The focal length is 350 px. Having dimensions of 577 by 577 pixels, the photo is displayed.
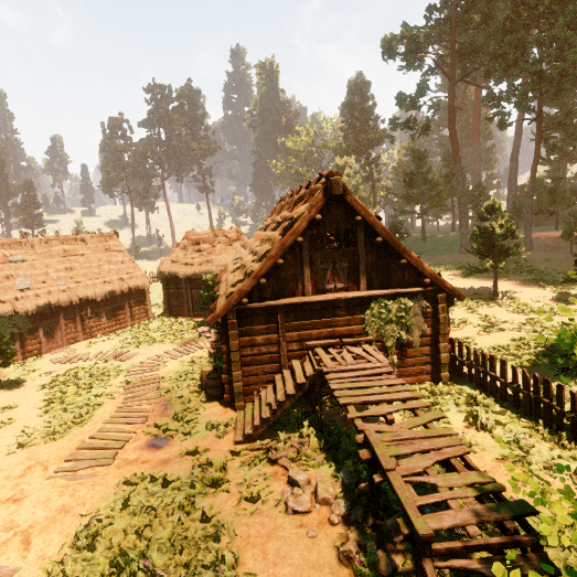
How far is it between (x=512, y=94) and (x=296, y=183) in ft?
130

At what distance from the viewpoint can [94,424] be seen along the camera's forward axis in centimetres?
1222

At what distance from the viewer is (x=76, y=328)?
81.7 ft

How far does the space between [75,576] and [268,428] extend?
19.6ft

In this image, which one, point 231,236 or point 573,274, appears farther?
point 231,236

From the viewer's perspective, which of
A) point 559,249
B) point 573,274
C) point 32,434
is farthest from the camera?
point 559,249

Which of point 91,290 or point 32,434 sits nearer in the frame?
point 32,434

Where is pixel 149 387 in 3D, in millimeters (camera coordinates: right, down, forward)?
(-5872, 4128, 14714)

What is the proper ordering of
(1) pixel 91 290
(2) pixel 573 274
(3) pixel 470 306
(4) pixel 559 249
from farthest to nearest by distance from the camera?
1. (4) pixel 559 249
2. (1) pixel 91 290
3. (3) pixel 470 306
4. (2) pixel 573 274

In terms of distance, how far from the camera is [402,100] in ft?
124

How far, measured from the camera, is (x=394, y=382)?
9371 millimetres

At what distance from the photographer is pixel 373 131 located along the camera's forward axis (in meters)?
50.7

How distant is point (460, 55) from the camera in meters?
36.7

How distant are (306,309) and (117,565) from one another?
27.7ft

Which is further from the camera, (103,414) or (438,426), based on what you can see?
(103,414)

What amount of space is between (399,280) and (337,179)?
181 inches

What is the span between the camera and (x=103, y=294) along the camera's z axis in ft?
85.6

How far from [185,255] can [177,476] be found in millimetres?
19464

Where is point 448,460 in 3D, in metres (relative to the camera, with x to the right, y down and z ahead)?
(2.73, 2.94, 6.43)

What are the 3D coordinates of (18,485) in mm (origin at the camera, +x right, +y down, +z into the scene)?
(-7212, 5231, 9247)

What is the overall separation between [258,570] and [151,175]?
7849 centimetres

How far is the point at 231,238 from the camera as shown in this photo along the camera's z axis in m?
26.5

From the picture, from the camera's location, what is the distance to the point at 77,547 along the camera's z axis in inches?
279
